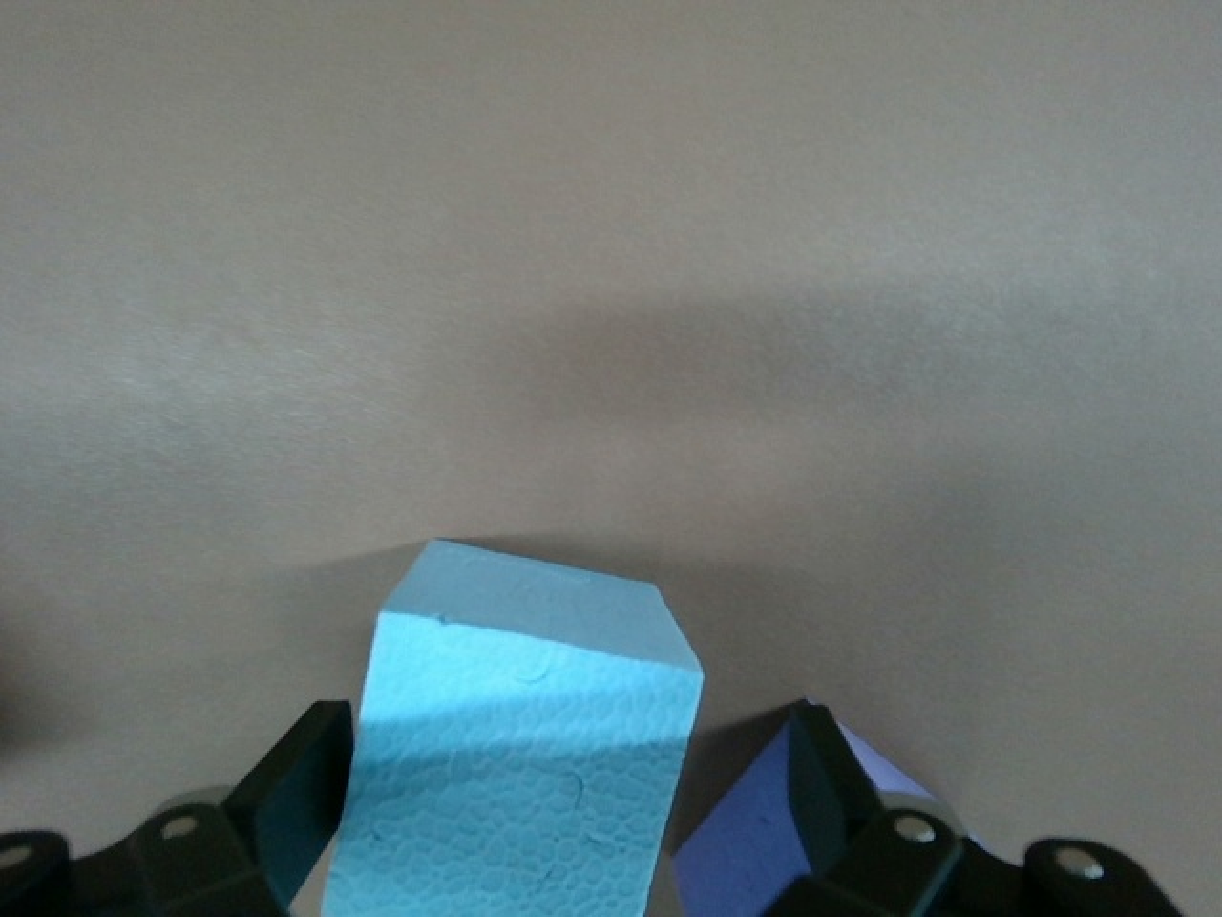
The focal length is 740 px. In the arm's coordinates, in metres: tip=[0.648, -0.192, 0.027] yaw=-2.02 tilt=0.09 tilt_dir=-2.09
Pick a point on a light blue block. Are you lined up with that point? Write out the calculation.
Light blue block: at (531, 686)
Where the gripper would land: (570, 746)
Error right in the image ~ -0.007 m
Error up in the image ~ 0.026 m
Image right, in the arm's axes = (cos(yaw), sin(yaw)) = (cos(-2.02), sin(-2.02)) = (-0.434, -0.901)
Image up, in the arm's axes = (-sin(yaw), cos(yaw)) = (0.901, -0.434)
Move = error right * image right + error up * image up = -0.007 * (-0.434, -0.901) + 0.026 * (0.901, -0.434) = (0.026, -0.005) m
Target = tip + move = (0.648, -0.192) + (0.026, -0.005) = (0.674, -0.197) m
Length of the move = sqrt(0.026**2 + (-0.005)**2) = 0.026 m
Lined up (within 0.02 m)? 0.026 >= 0.02, so no
